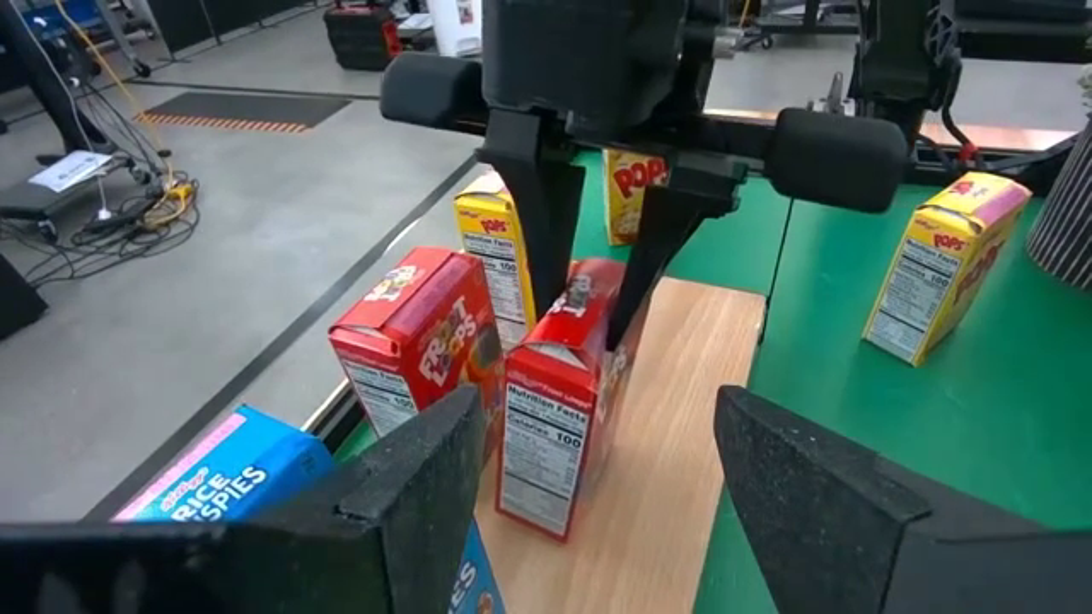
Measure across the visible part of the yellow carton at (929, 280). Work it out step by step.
Physical size: about 13.9 cm
Edges: (889, 352), (990, 174)
Size in the image = sqrt((990 - 889)^2 + (352 - 174)^2) = 205 px
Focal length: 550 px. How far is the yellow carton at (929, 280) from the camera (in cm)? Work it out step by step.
Depth = focal length * physical size / size in the image = 550 * 13.9 / 205 = 37.3 cm
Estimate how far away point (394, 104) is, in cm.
21.3
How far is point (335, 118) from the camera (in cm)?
336.9
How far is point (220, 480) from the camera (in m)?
0.19
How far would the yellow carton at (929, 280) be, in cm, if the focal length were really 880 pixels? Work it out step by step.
Depth = focal length * physical size / size in the image = 880 * 13.9 / 205 = 59.7 cm
